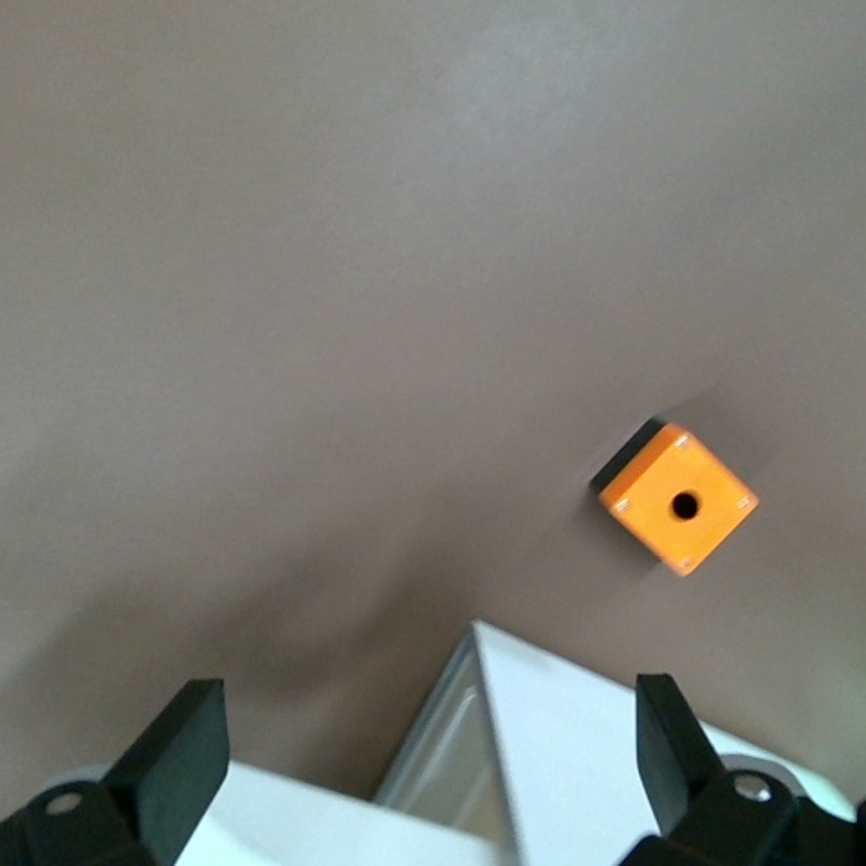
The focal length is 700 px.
What's the along-axis gap between the gripper tips and the orange box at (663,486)?
(A) 77.9 cm
(B) 31.1 cm
(C) 49.2 cm
(B) 31.1 cm
What's the left-right separation from the fingertips to the orange box?
(A) 14.0 cm to the right
(B) 14.0 cm to the left
(A) 14.0 cm to the right
